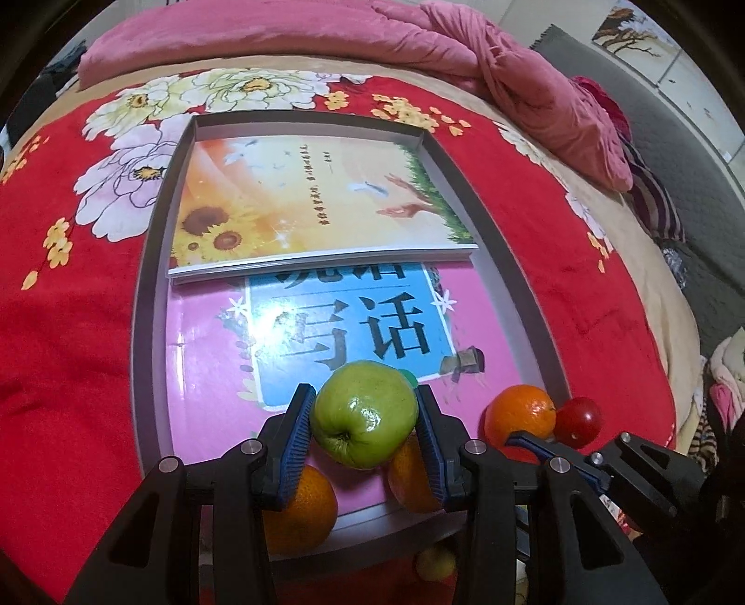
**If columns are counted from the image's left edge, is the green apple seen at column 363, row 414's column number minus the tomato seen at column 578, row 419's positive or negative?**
negative

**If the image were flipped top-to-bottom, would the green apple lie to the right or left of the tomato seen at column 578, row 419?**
left

